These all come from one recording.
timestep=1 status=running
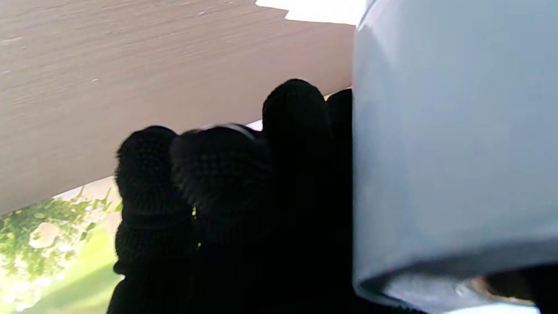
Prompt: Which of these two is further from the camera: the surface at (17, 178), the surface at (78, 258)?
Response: surface at (78, 258)

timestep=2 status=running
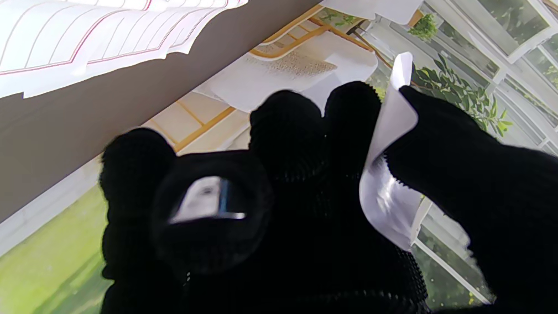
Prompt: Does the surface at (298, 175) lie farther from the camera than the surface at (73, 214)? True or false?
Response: false

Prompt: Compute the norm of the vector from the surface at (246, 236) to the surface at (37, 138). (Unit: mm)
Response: 328

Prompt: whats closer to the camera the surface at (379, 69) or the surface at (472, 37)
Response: surface at (379, 69)

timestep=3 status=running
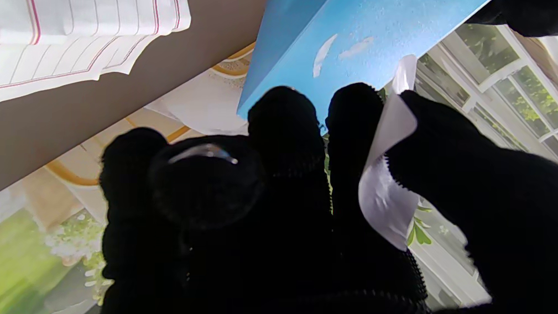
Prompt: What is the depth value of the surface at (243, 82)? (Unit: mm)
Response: 575

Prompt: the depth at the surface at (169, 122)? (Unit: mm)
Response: 498

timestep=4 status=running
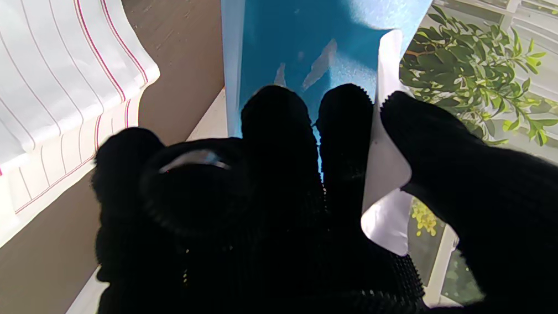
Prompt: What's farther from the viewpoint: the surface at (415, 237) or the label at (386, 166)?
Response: surface at (415, 237)

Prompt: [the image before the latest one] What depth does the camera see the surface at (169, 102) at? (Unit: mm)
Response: 512

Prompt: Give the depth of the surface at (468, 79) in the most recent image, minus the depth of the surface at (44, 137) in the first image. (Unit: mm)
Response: 250

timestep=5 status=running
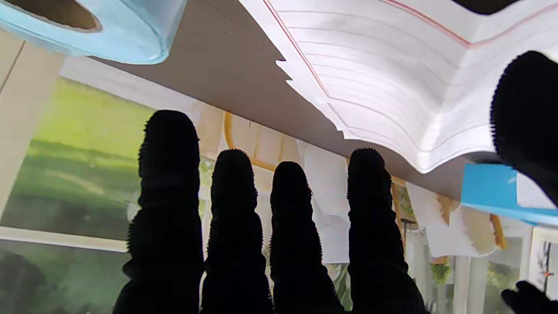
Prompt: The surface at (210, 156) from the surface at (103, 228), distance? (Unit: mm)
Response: 169

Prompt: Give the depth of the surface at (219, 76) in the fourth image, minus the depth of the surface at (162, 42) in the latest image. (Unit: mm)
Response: 437

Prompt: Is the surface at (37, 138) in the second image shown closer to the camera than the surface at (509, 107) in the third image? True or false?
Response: true

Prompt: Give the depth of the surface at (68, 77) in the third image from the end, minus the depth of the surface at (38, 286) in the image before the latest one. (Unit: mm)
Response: -62

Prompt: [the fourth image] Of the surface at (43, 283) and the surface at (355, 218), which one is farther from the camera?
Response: surface at (43, 283)

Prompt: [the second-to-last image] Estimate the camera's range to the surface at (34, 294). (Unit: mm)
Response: 341

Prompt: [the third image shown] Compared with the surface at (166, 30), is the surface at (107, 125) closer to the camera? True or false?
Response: false

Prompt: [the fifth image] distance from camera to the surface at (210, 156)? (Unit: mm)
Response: 473

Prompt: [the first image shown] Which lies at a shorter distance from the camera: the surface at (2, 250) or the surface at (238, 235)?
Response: surface at (238, 235)

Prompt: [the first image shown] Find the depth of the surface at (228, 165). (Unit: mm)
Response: 77

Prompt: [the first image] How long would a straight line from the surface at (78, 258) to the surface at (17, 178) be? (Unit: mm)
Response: 138

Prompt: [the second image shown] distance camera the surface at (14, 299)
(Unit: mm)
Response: 387

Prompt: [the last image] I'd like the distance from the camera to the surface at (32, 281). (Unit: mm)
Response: 343

